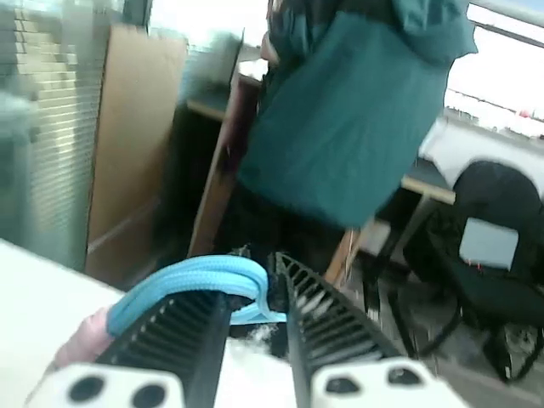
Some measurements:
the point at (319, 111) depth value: 37 in
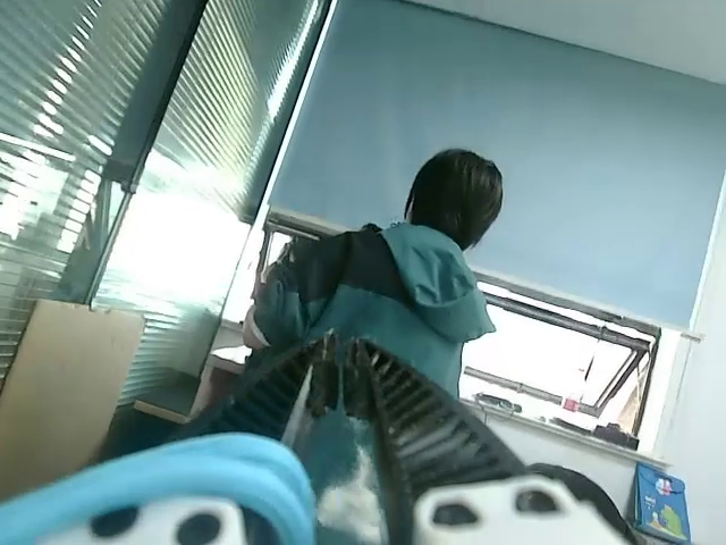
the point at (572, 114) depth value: 75 in
